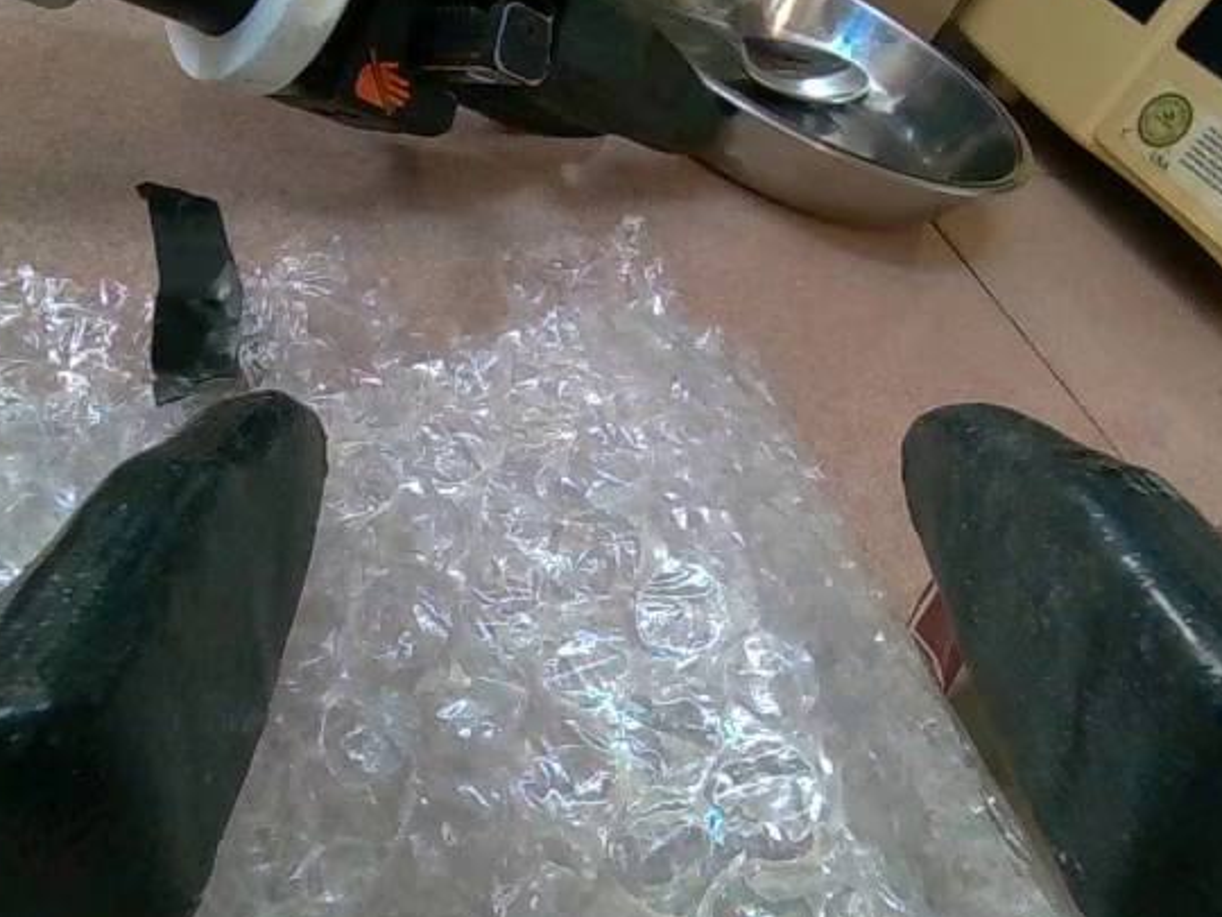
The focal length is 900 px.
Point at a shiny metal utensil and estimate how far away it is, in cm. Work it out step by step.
Location: (802, 71)
Endpoints: (740, 48), (866, 94)
Span in pixels = √((866 - 740)² + (94 - 48)²) = 134 px
Actual span ≈ 5.1 cm
Depth = focal length · actual span / span in pixels = 900 · 5.1 / 134 = 34.3 cm
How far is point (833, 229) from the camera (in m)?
0.281
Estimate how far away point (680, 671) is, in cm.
11.1
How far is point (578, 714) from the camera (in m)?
0.103
